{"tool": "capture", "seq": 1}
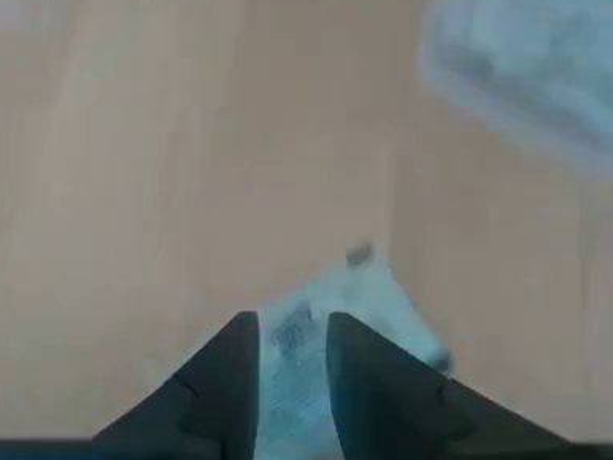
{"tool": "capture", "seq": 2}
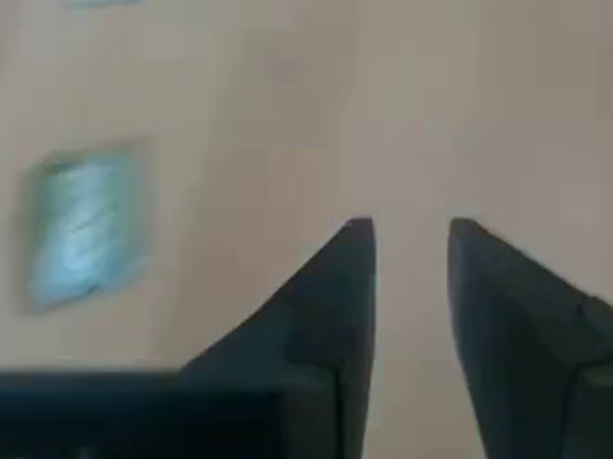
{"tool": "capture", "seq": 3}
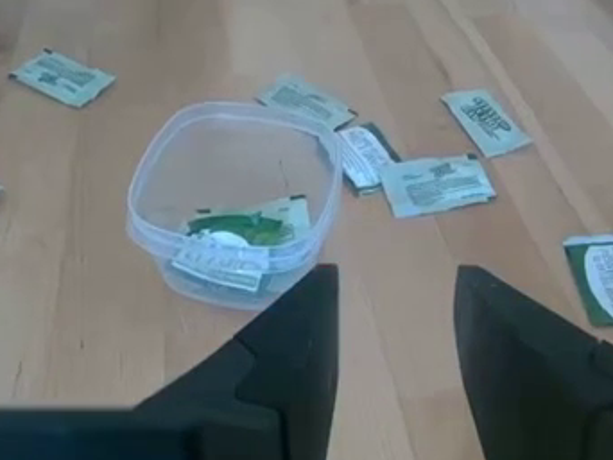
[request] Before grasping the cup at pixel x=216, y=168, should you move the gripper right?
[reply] No
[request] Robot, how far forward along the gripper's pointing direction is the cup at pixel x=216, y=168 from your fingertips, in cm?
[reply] 21.2cm
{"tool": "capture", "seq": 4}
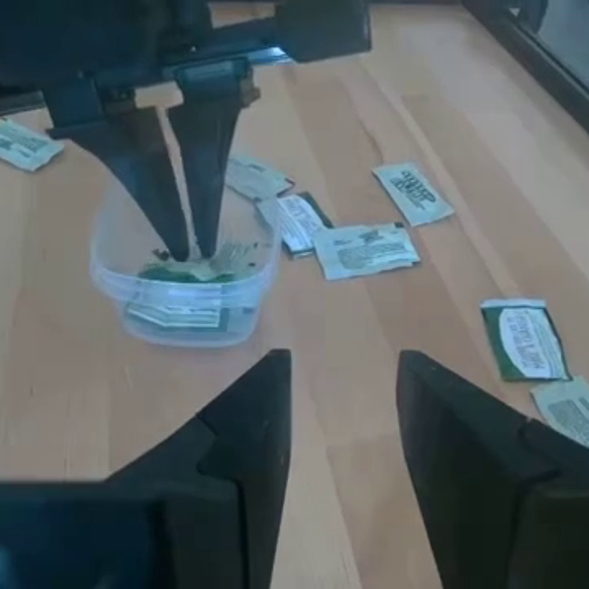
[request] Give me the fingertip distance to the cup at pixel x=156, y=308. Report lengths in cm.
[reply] 15.3cm
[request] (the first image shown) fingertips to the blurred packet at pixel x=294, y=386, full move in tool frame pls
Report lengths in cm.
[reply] 0.1cm right / 1.1cm down / 0.2cm forward
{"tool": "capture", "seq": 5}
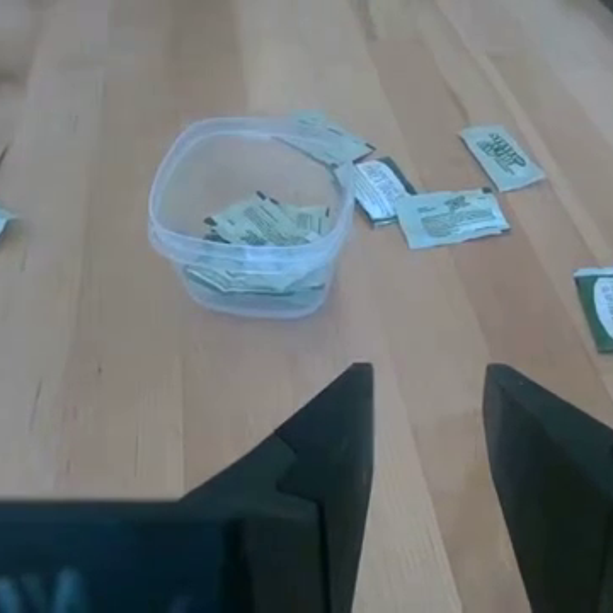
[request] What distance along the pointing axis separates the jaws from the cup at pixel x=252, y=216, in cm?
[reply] 15.3cm
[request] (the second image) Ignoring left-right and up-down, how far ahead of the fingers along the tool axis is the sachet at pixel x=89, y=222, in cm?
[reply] 9.4cm
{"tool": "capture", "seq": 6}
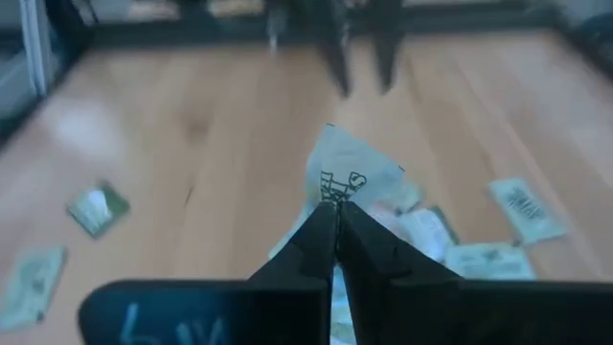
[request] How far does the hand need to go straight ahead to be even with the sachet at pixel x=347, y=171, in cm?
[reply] 0.6cm
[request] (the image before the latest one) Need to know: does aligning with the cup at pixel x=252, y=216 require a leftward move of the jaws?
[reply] Yes
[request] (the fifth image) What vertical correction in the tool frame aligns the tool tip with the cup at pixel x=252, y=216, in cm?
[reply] 0.5cm up
